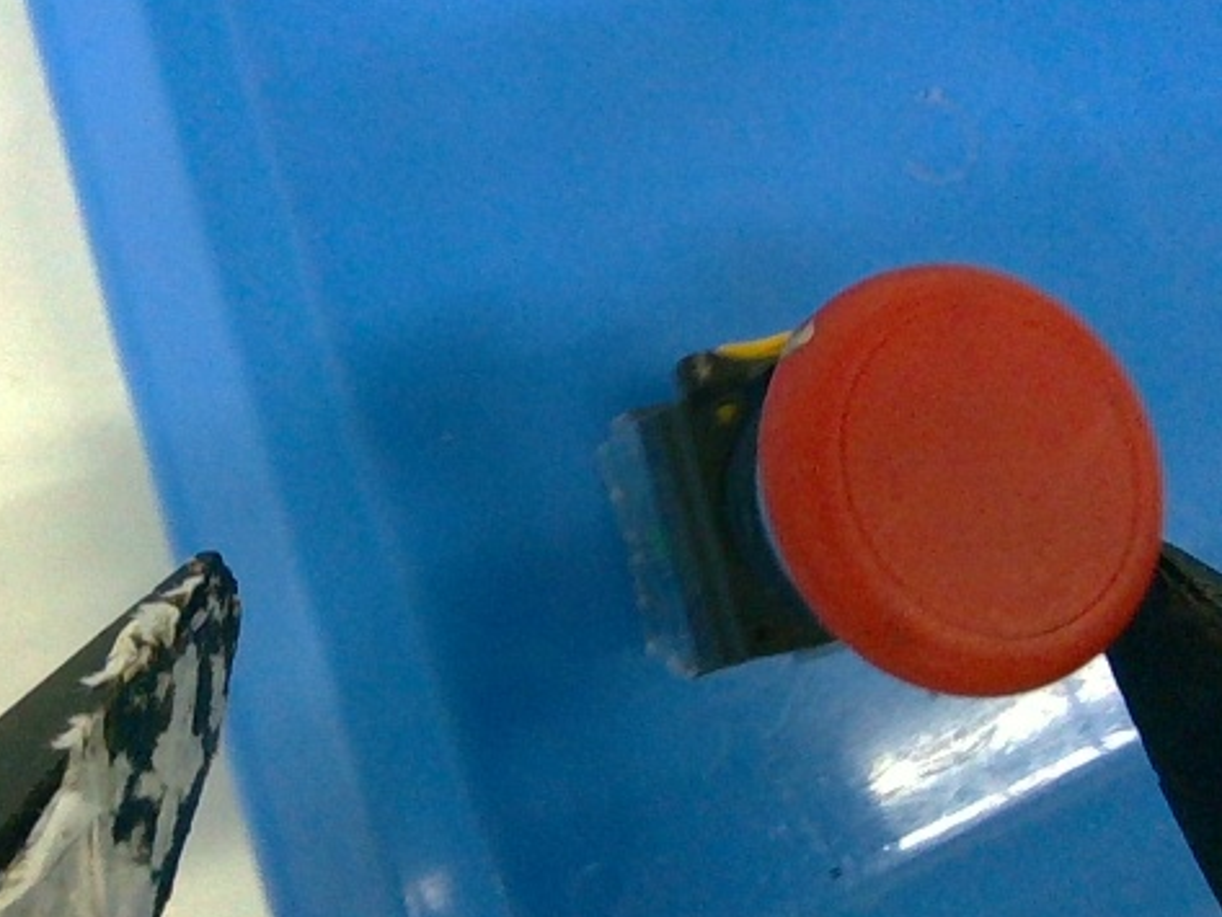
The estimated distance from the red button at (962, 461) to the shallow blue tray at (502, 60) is 0.114 metres.
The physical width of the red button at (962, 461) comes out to 0.037 metres.
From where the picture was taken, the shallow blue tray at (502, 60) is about 0.176 metres away.
